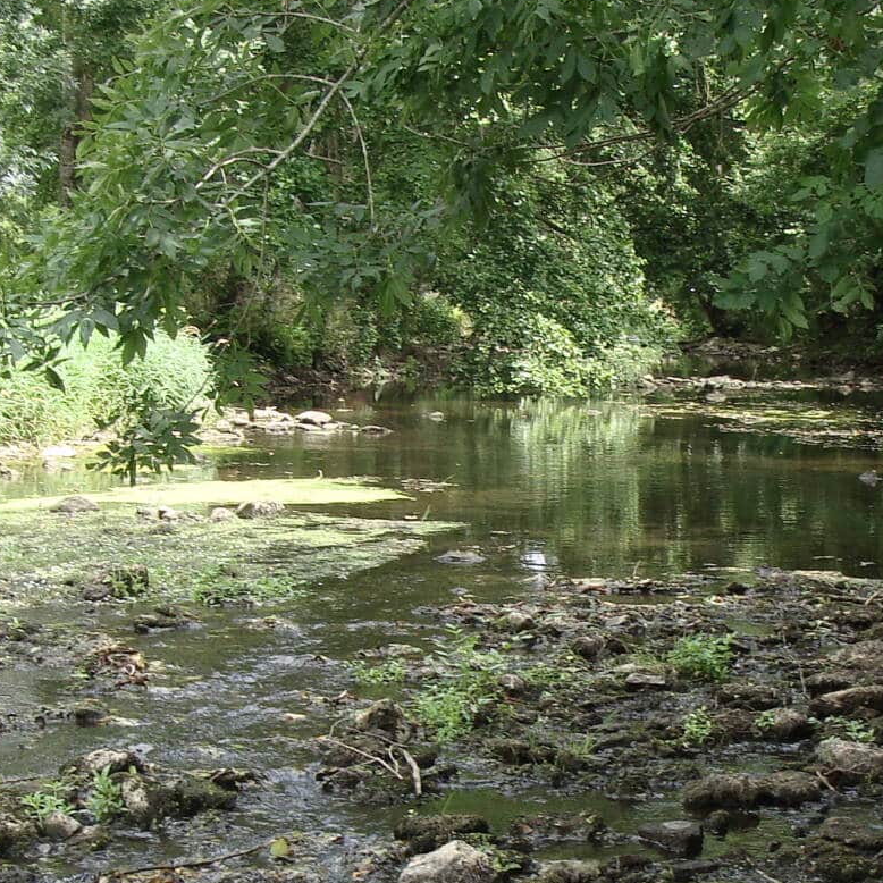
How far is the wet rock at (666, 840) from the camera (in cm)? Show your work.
Edges: (637, 831), (704, 840)
Real size ≈ 25.7 cm
Size in the image = √((704 − 637)² + (840 − 831)²) = 68 px
Focal length ≈ 1560 px
Distance = focal length × real size ÷ size in the image = 1560 × 25.7 ÷ 68 = 589.6 cm
